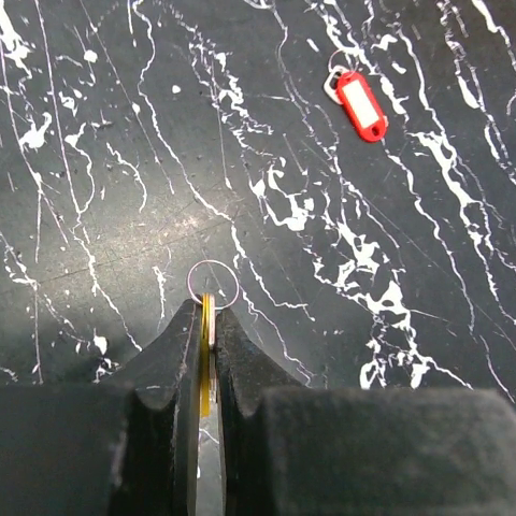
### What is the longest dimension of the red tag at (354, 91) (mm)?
Approximately 48mm.

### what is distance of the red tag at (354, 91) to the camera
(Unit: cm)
That's 27.4cm.

